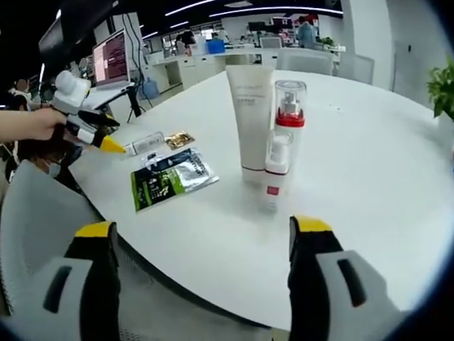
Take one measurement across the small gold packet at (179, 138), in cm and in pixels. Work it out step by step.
True size ≈ 6.1 cm
Endpoints: (167, 144), (189, 135)
Apparent size = sqrt((189 - 167)^2 + (144 - 135)^2) = 24 px
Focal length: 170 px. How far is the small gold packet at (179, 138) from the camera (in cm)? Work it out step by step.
Distance from the camera = focal length * true size / apparent size = 170 * 6.1 / 24 = 43.2 cm
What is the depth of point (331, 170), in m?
0.25
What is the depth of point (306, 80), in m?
0.72
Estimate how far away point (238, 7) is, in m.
4.04
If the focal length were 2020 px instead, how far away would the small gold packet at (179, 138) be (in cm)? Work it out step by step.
Distance from the camera = focal length * true size / apparent size = 2020 * 6.1 / 24 = 513.4 cm
